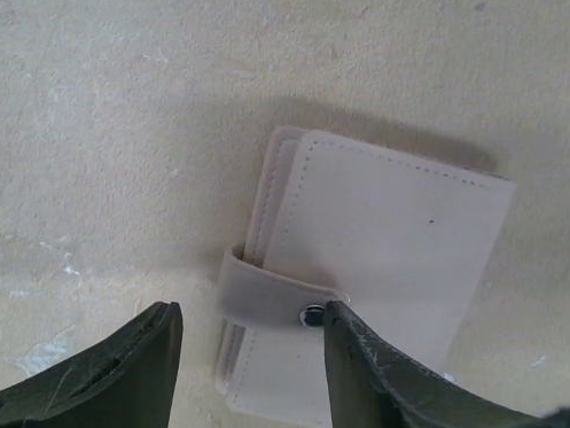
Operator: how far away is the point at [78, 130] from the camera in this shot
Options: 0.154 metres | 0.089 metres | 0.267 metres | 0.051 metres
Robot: 0.154 metres
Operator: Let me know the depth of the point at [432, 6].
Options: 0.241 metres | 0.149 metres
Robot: 0.149 metres
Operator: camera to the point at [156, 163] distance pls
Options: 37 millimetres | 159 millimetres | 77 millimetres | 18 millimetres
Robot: 159 millimetres
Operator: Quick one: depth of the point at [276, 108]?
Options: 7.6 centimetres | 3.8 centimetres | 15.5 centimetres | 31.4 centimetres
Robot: 15.5 centimetres
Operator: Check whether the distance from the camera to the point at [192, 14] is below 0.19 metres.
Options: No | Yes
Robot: Yes
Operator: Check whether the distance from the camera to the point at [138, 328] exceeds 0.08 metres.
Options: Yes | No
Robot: Yes
